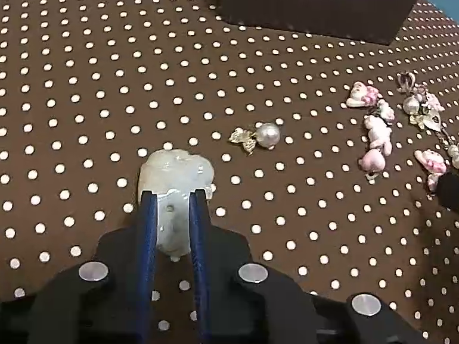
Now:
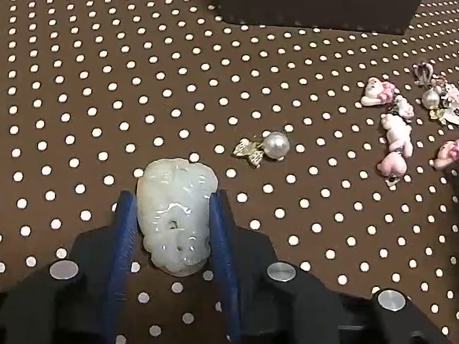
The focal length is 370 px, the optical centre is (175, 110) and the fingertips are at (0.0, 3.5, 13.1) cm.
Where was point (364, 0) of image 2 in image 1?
[355, 11]
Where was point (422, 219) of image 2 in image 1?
[398, 212]
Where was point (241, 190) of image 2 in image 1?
[234, 173]
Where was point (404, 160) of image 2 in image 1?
[383, 158]
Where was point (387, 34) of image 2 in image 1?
[374, 44]
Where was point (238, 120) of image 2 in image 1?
[234, 111]
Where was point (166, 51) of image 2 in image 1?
[169, 45]
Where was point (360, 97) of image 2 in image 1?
[345, 98]
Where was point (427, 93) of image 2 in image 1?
[408, 99]
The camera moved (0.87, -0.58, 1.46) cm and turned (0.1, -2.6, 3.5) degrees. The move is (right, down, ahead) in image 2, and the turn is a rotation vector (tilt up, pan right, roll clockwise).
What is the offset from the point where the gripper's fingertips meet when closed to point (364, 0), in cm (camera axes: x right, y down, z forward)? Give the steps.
Match in image 1: (355, 11)
Lens distortion: too large to triangulate
Depth ~ 20.4 cm
Right of the camera ~ 11.9 cm
Down from the camera ~ -6.9 cm
From the fingertips = (right, down, depth) - fingertips = (11.9, -6.9, 20.4) - (0.0, 3.5, 13.1) = (11.9, -10.4, 7.3) cm
If I closed now, would that point be between the fingertips? no
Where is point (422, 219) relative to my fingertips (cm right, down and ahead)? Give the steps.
Match in image 1: (398, 212)
Lens distortion: too large to triangulate
Depth ~ 13.8 cm
Right of the camera ~ 11.5 cm
Down from the camera ~ 5.1 cm
From the fingertips = (right, down, depth) - fingertips = (11.5, 5.1, 13.8) - (0.0, 3.5, 13.1) = (11.5, 1.6, 0.7) cm
If I closed now, would that point be between the fingertips? no
